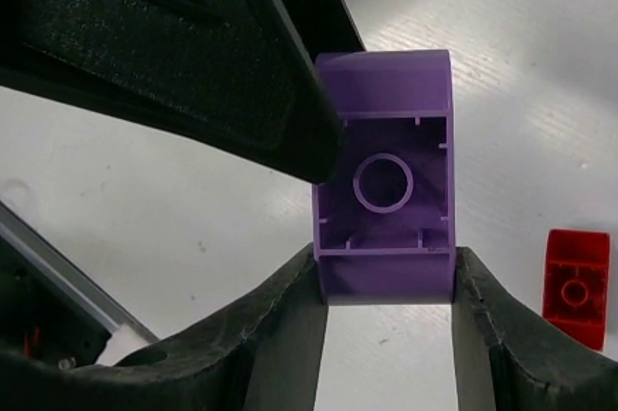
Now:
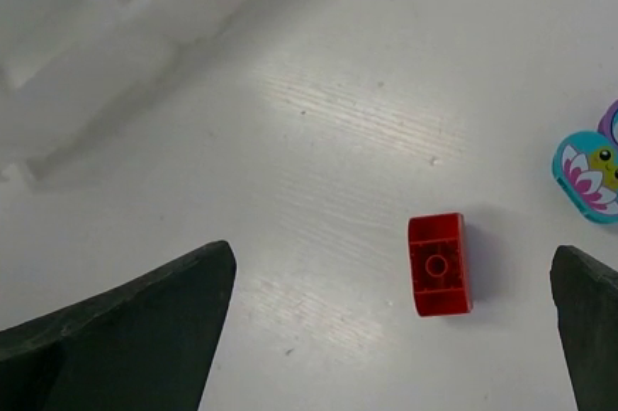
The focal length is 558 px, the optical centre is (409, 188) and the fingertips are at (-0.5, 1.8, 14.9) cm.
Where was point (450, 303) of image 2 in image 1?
[583, 337]
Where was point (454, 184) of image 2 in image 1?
[602, 196]
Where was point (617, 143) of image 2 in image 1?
out of view
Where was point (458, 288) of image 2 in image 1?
[597, 324]
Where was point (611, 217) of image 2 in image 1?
out of view
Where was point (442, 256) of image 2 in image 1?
[583, 282]
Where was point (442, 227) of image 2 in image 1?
[589, 249]
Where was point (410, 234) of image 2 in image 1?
[549, 249]
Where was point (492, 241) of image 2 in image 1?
out of view
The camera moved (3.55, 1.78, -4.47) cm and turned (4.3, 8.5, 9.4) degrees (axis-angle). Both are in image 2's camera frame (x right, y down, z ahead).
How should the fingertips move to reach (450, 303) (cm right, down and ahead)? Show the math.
In image 1: (583, 337)
Lens distortion: small
With the camera's turn undone = (583, 337) rotated by (-4.3, -8.5, -9.4) degrees = (523, 353)
Parallax in x = 523 - 450 = 73 px
Pixels from centre = 523 - 409 = 114 px
Depth = (focal length * move right - pixels from centre * move ahead) / parallax = (558 * 3.55 - 114 * (-4.47)) / 73 = (1980.9 - (-509.58)) / 73 = 2490.48 / 73 = 34.1 cm
Right of the camera = (x - centre x) * depth / focal length = (450 - 409) * 34.1 / 558 = 2.5 cm
Down from the camera = (y - centre y) * depth / focal length = (303 - 188) * 34.1 / 558 = 7.0 cm
Offset = (right, down, depth) - fingertips = (2.5, 7.0, 34.1) - (-0.5, 1.8, 14.9) = (3.0, 5.2, 19.2) cm
Would closing now pinch that exact spot? no
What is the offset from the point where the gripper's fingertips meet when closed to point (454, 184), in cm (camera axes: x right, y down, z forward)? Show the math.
In image 1: (602, 196)
Lens distortion: small
With the camera's turn undone = (602, 196) rotated by (-4.3, -8.5, -9.4) degrees = (516, 213)
Parallax in x = 516 - 454 = 62 px
Pixels from centre = 516 - 409 = 107 px
Depth = (focal length * move right - pixels from centre * move ahead) / parallax = (558 * 3.55 - 107 * (-4.47)) / 62 = (1980.9 - (-478.29)) / 62 = 2459.19 / 62 = 39.7 cm
Right of the camera = (x - centre x) * depth / focal length = (454 - 409) * 39.7 / 558 = 3.2 cm
Down from the camera = (y - centre y) * depth / focal length = (184 - 188) * 39.7 / 558 = -0.3 cm
Offset = (right, down, depth) - fingertips = (3.2, -0.3, 39.7) - (-0.5, 1.8, 14.9) = (3.7, -2.1, 24.8) cm
Would closing now pinch that exact spot? no
